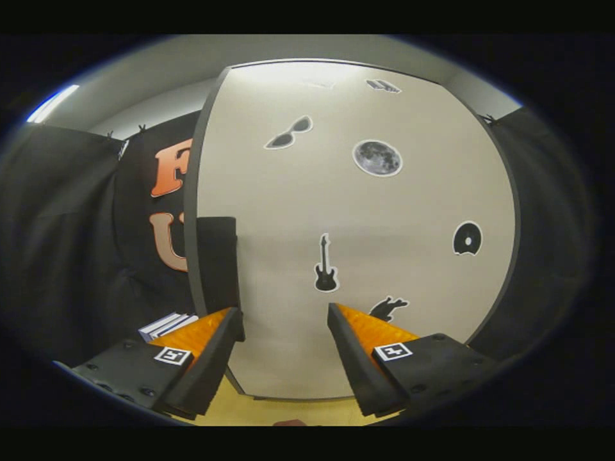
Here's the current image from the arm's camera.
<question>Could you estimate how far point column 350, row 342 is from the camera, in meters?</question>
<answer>I'd say 0.097 meters.</answer>
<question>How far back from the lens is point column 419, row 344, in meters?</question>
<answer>Approximately 0.075 meters.</answer>
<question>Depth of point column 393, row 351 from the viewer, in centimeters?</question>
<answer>Close to 7.5 centimeters.</answer>
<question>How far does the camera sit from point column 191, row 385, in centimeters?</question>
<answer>Its depth is about 5.0 centimeters.</answer>
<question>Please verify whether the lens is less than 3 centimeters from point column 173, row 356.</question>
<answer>No</answer>
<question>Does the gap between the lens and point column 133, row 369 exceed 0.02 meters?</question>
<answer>Yes</answer>
